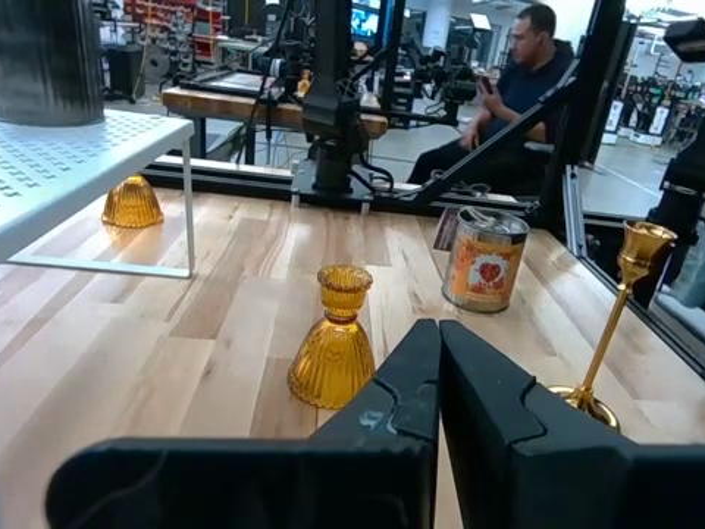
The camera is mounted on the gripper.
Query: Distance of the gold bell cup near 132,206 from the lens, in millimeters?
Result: 579 mm or so.
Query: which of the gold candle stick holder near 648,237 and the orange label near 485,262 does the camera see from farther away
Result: It's the orange label.
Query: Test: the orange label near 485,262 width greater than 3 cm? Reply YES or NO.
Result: YES
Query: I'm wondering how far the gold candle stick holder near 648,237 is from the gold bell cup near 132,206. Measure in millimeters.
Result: Approximately 560 mm.
